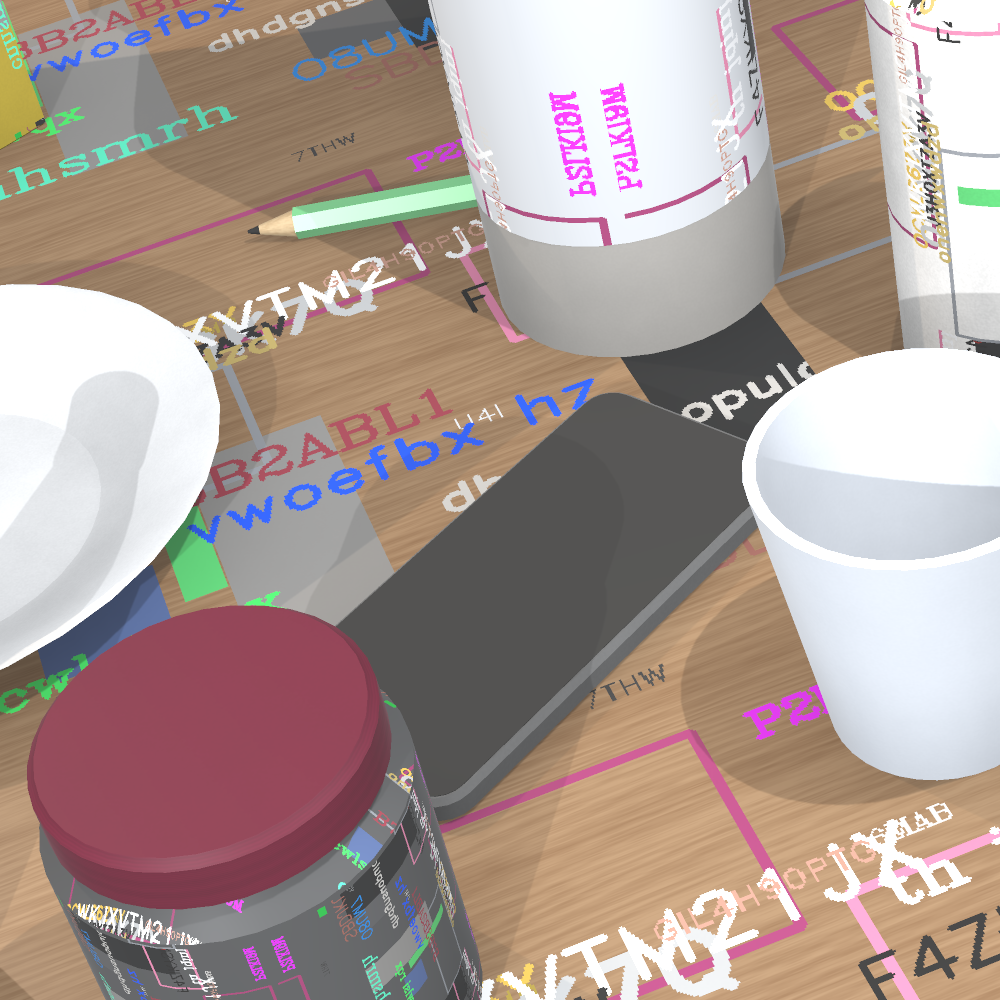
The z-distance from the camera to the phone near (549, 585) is 65.3cm.
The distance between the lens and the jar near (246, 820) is 48.6cm.
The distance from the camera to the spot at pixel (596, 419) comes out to 70.0cm.
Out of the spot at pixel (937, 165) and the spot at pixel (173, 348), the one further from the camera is the spot at pixel (173, 348).
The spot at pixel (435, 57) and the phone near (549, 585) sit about 29.2cm from each other.
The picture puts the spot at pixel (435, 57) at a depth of 88.2cm.
